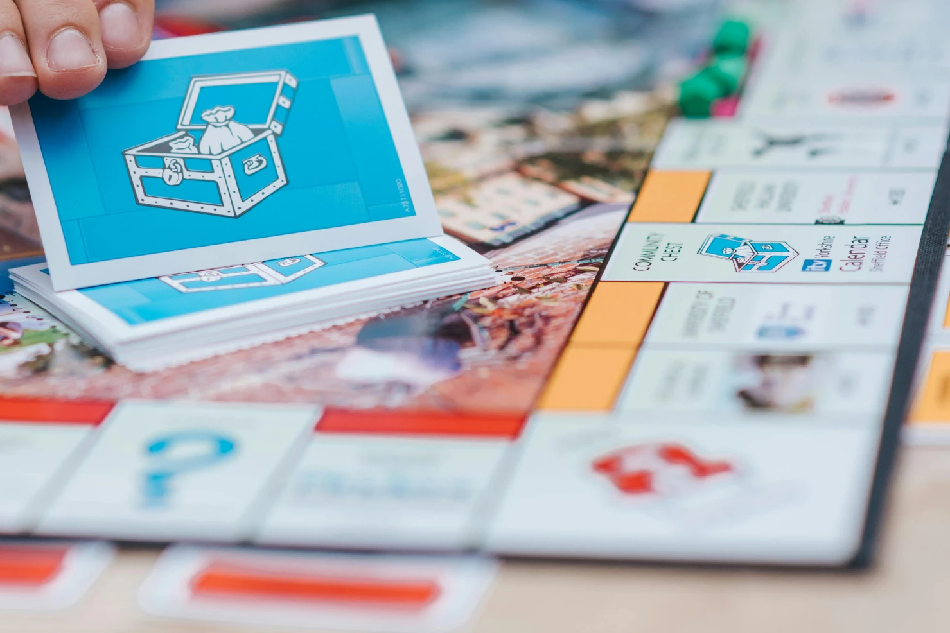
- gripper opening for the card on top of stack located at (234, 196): 9 cm
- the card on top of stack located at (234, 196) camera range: 47 cm
